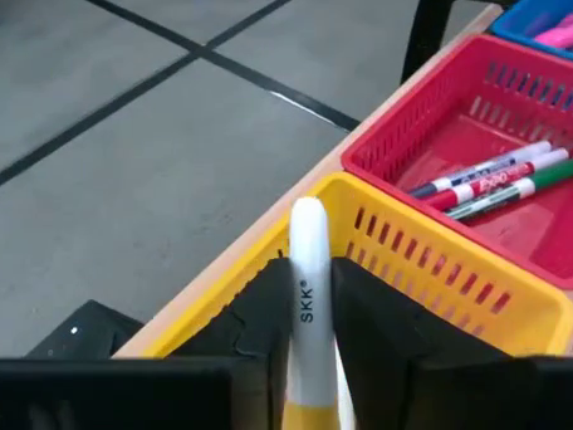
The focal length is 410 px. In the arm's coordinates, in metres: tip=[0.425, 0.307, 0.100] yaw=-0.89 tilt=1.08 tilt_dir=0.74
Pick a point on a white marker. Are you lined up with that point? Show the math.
White marker: at (308, 260)
Spot straight below the gripper: (314, 278)
Error right in the picture ≈ -0.001 m
Error up in the picture ≈ -0.001 m
Picture right, in the arm's axes = (cos(yaw), sin(yaw)) = (cos(-0.89), sin(-0.89)) = (0.629, -0.777)
Picture up, in the arm's axes = (-sin(yaw), cos(yaw)) = (0.777, 0.629)
Move = error right · picture right + error up · picture up = -0.001 · (0.629, -0.777) + (-0.001) · (0.777, 0.629) = (-0.001, 0.000) m
Goal = tip + move = (0.425, 0.307) + (-0.001, 0.000) = (0.424, 0.307) m
Length of the move = √((-0.001)² + 0.000²) = 0.001 m
Lined up (within 0.02 m)? 0.001 < 0.02, so yes
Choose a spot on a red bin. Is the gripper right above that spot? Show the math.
Red bin: at (514, 225)
Spot straight below the gripper: (314, 278)
Error right in the picture ≈ 0.117 m
Error up in the picture ≈ 0.090 m
Picture right, in the arm's axes = (cos(yaw), sin(yaw)) = (cos(-0.89), sin(-0.89)) = (0.629, -0.777)
Picture up, in the arm's axes = (-sin(yaw), cos(yaw)) = (0.777, 0.629)
Move = error right · picture right + error up · picture up = 0.117 · (0.629, -0.777) + 0.090 · (0.777, 0.629) = (0.144, -0.034) m
Goal = tip + move = (0.425, 0.307) + (0.144, -0.034) = (0.569, 0.273) m
Length of the move = √(0.144² + (-0.034)²) = 0.148 m
Lined up (within 0.02 m)? 0.148 ≥ 0.02, so no
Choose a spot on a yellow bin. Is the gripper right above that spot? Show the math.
Yellow bin: at (444, 273)
Spot straight below the gripper: (314, 278)
Error right in the picture ≈ 0.057 m
Error up in the picture ≈ 0.040 m
Picture right, in the arm's axes = (cos(yaw), sin(yaw)) = (cos(-0.89), sin(-0.89)) = (0.629, -0.777)
Picture up, in the arm's axes = (-sin(yaw), cos(yaw)) = (0.777, 0.629)
Move = error right · picture right + error up · picture up = 0.057 · (0.629, -0.777) + 0.040 · (0.777, 0.629) = (0.067, -0.019) m
Goal = tip + move = (0.425, 0.307) + (0.067, -0.019) = (0.492, 0.288) m
Length of the move = √(0.067² + (-0.019)²) = 0.070 m
Lined up (within 0.02 m)? 0.070 ≥ 0.02, so no
